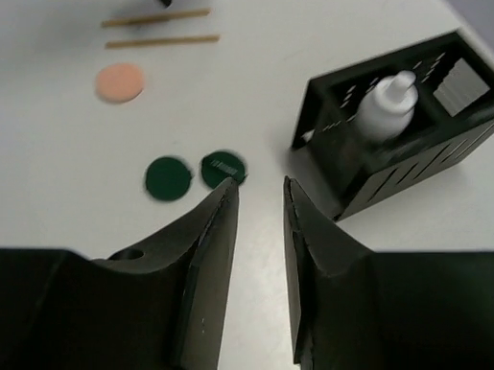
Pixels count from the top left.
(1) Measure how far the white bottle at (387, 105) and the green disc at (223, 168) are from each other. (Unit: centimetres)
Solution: 20.1 cm
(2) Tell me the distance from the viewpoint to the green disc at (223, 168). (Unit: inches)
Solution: 16.8 in
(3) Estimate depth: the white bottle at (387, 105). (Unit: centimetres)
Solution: 30.7 cm
